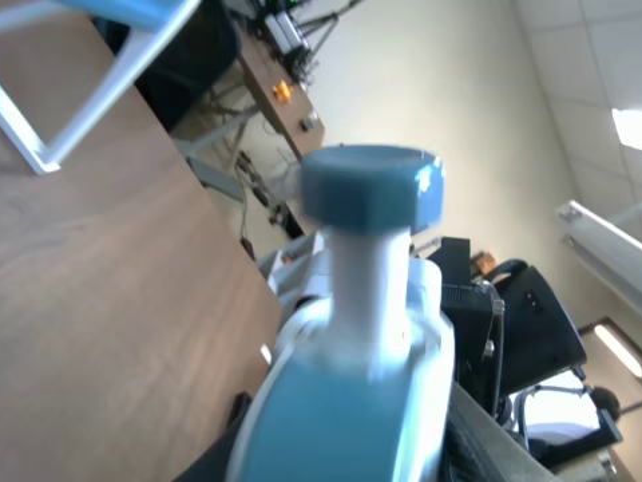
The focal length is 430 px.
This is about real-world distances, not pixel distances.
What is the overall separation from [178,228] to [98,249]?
213 mm

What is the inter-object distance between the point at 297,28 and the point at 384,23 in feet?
2.32

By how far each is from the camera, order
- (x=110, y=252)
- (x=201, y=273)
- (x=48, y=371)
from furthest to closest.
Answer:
(x=201, y=273), (x=110, y=252), (x=48, y=371)

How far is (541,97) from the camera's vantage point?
10.203 ft

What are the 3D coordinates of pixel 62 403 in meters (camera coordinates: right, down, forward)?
(-0.243, 0.153, 0.423)

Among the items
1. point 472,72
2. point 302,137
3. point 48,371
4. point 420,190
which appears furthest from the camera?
point 472,72

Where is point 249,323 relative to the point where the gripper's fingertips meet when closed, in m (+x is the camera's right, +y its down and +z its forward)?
(-0.145, 0.124, 0.760)

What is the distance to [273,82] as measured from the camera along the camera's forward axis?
2.38 metres

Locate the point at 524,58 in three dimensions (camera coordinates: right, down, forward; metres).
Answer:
(1.475, -1.321, 3.025)

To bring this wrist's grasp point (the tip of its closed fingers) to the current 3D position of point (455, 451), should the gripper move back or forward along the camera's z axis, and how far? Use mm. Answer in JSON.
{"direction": "back", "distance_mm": 29}

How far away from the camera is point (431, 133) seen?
10.655 ft

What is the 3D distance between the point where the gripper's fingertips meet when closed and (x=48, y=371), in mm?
432

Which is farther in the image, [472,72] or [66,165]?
[472,72]

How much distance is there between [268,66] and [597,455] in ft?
8.02

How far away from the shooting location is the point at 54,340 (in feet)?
1.47

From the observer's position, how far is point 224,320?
30.23 inches

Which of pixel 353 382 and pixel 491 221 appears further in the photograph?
pixel 491 221

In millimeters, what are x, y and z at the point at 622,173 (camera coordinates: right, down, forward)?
(1951, -438, 2657)

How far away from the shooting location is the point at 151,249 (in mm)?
671

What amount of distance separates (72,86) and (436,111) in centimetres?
289.0

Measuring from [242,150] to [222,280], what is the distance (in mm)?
2539

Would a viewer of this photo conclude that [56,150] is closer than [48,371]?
No

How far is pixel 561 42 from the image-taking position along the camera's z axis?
2.59 meters

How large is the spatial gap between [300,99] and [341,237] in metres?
2.91

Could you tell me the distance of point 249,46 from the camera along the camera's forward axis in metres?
2.29

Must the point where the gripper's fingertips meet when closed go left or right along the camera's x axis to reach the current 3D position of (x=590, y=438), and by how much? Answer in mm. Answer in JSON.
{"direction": "right", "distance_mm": 218}

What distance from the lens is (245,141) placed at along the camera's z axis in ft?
10.60
